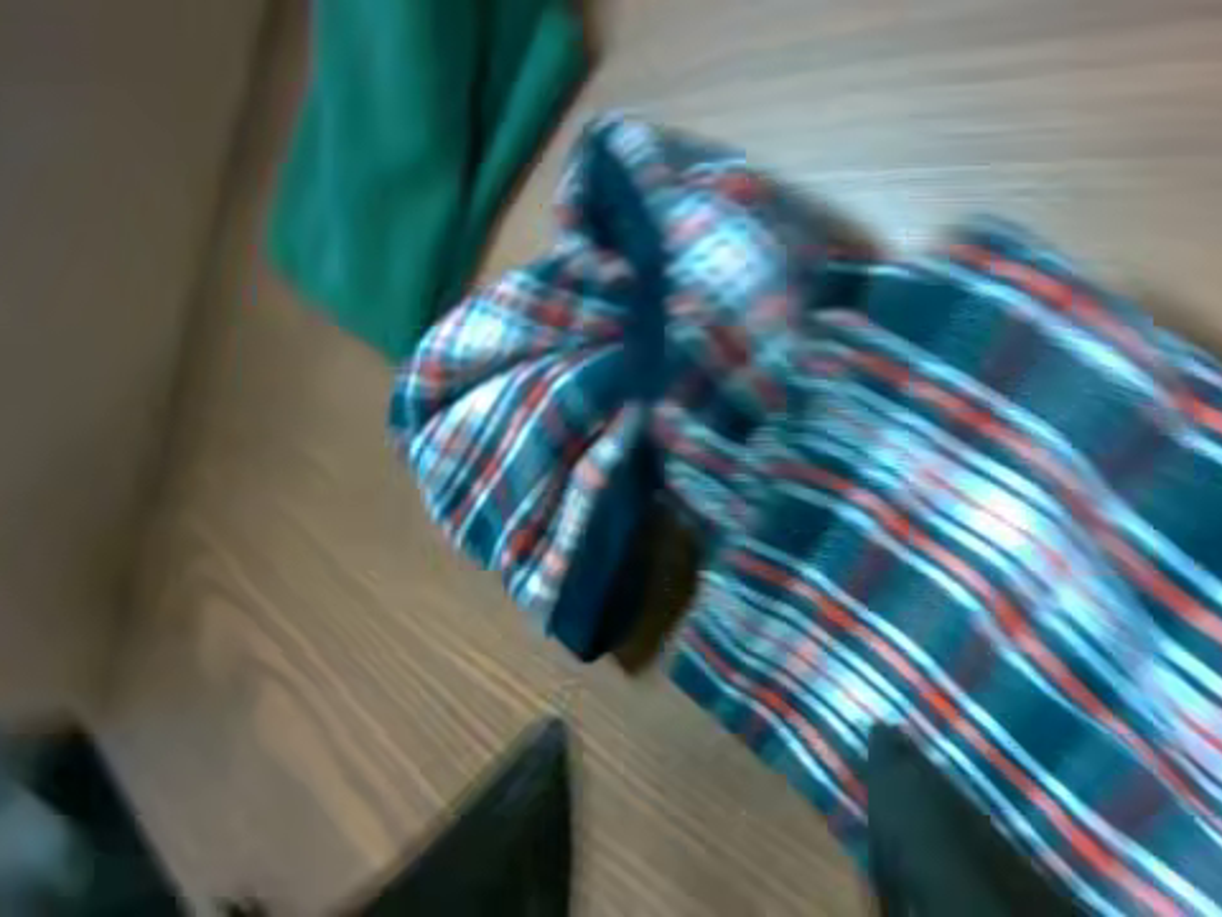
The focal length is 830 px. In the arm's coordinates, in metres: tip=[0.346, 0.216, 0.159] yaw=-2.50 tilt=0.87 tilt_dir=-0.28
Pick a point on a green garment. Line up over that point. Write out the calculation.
Green garment: at (449, 75)
Going straight down, the gripper lands at: (1093, 695)
Error right in the image ≈ -0.273 m
Error up in the image ≈ 0.293 m
Image right, in the arm's axes = (cos(yaw), sin(yaw)) = (cos(-2.50), sin(-2.50)) = (-0.801, -0.598)
Image up, in the arm's axes = (-sin(yaw), cos(yaw)) = (0.598, -0.801)
Move = error right × image right + error up × image up = -0.273 × (-0.801, -0.598) + 0.293 × (0.598, -0.801) = (0.394, -0.071) m
Goal = tip + move = (0.346, 0.216) + (0.394, -0.071) = (0.740, 0.145) m
Distance to move = √(0.394² + (-0.071)²) = 0.400 m
Already lined up (within 0.02 m)? 0.400 ≥ 0.02, so no
